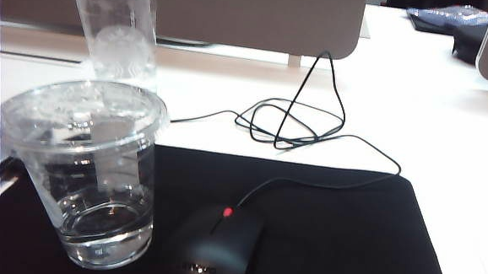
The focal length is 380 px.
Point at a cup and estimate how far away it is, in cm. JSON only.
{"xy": [94, 181], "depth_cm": 21.8}
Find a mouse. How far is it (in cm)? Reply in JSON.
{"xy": [207, 260], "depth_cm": 24.5}
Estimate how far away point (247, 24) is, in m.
0.644
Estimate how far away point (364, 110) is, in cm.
54.7
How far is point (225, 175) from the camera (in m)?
0.375
